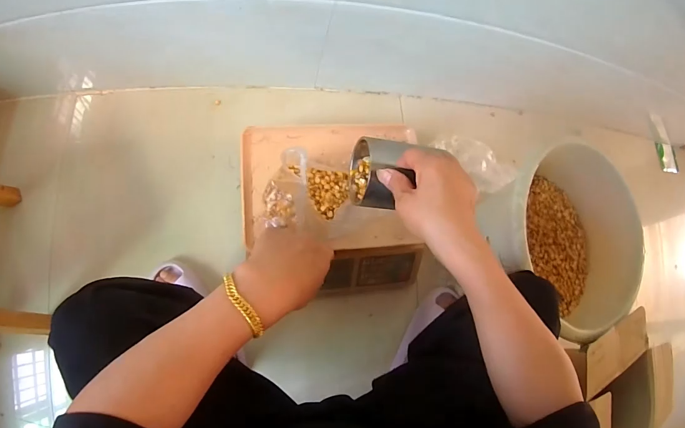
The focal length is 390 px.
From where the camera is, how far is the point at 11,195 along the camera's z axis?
1.960 ft

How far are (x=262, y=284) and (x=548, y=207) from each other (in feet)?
2.04

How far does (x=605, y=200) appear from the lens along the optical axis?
2.052 feet

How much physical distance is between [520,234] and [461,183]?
8.70 inches

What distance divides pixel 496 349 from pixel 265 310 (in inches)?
8.53

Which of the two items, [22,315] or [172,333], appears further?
[22,315]

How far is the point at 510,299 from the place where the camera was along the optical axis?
1.087ft

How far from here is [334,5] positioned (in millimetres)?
577

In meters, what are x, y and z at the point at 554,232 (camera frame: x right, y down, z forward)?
(0.435, 0.041, 0.702)

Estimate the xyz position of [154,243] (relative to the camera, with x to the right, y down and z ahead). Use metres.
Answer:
(-0.379, 0.062, 0.714)

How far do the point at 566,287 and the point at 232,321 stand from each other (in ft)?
2.12

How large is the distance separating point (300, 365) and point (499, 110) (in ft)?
2.64

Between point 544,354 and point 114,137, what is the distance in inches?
33.88

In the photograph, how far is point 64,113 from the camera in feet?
2.28

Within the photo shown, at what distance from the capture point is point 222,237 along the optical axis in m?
0.75

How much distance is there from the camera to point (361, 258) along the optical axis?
0.70 meters

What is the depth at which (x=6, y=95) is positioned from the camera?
2.128ft

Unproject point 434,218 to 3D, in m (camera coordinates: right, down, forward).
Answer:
(0.085, 0.004, 0.348)

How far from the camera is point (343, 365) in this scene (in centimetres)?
71.8
